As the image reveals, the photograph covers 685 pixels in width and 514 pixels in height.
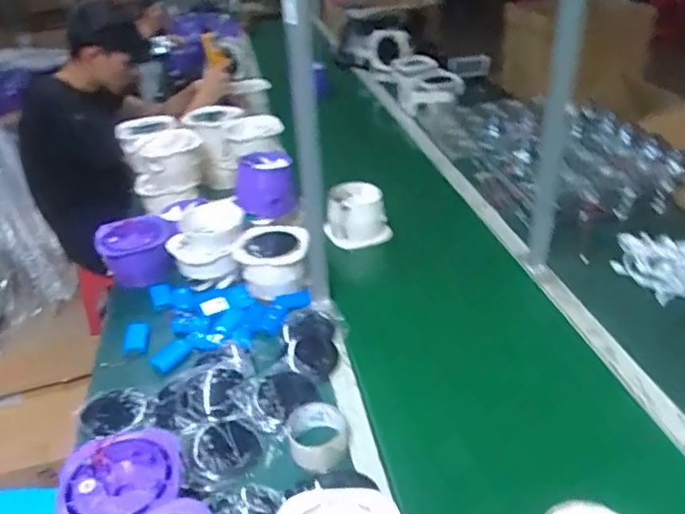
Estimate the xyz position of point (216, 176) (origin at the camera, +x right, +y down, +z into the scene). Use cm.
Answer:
(-32.5, -20.8, 149.8)

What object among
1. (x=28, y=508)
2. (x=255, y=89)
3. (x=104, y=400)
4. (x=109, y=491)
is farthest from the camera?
(x=255, y=89)

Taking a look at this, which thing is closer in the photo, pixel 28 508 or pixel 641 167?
pixel 28 508

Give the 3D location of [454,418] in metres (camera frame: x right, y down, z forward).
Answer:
(0.218, 0.313, 1.124)

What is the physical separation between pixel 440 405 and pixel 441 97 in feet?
4.494

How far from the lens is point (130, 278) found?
122.3 cm

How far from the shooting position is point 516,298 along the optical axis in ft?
3.612

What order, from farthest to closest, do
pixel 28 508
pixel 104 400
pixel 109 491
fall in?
1. pixel 28 508
2. pixel 104 400
3. pixel 109 491

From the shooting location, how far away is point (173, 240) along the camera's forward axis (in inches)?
46.83

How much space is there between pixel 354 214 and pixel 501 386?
0.501 metres

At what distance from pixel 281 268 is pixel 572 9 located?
0.689m

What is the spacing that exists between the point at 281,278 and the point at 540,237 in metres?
0.567

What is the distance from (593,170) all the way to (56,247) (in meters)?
1.885

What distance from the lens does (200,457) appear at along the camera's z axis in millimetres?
828

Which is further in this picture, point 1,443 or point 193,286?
point 1,443

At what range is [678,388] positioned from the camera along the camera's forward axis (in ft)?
3.281

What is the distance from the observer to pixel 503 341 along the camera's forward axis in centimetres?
110.2

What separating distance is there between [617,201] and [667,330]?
425mm

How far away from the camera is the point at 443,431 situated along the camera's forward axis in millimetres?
1133

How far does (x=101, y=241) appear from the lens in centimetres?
119.6

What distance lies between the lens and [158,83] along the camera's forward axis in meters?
2.470

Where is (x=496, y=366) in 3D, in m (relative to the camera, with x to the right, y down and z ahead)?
(0.293, 0.208, 1.099)

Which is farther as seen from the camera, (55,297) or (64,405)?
(55,297)
